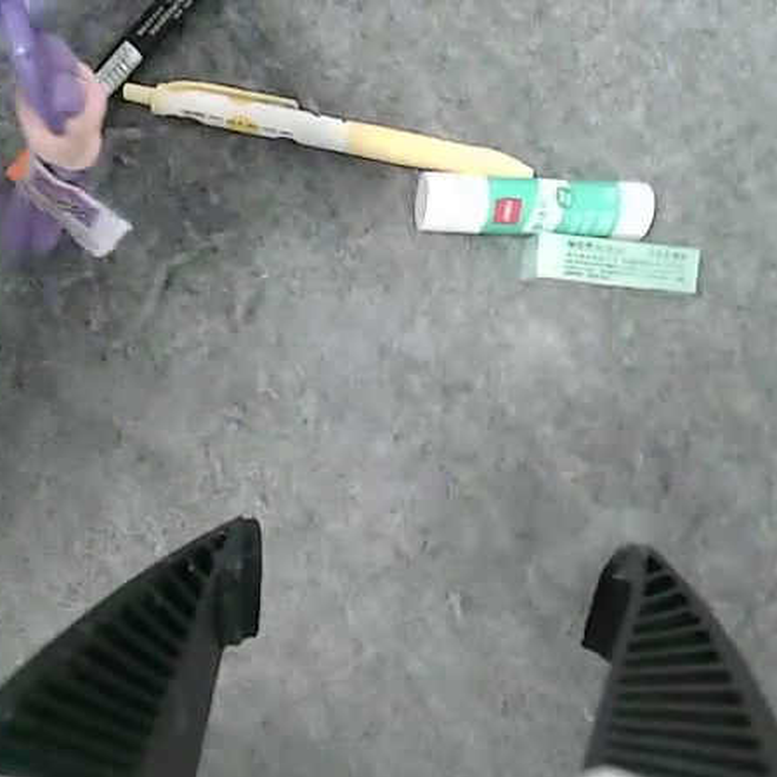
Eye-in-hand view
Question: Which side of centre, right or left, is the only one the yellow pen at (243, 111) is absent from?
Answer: Right.

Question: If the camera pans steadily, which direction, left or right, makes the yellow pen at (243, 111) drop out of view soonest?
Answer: Right.

